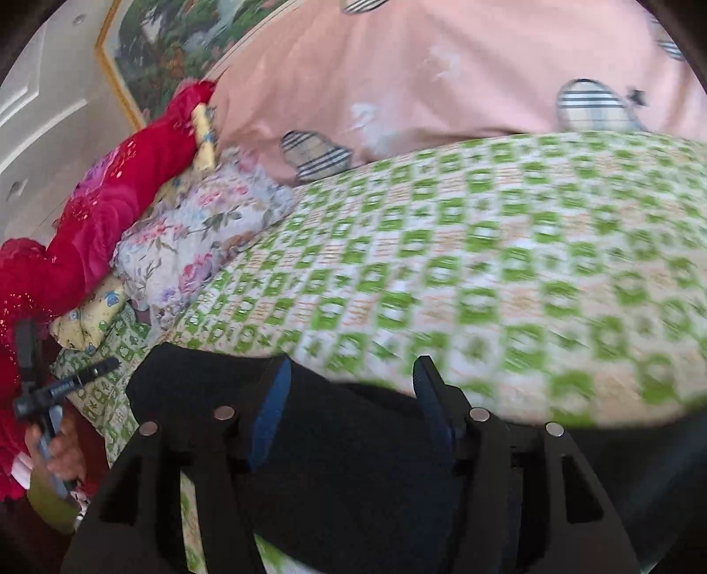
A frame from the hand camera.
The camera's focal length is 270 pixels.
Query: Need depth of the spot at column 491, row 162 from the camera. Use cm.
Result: 29.2 centimeters.
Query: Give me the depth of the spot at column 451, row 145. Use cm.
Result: 34.1 centimeters.
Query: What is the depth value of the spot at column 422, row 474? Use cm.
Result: 13.1 centimeters.
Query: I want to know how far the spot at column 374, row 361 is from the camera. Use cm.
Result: 22.2 centimeters.
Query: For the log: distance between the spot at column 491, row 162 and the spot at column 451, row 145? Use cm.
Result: 7.6 centimeters.
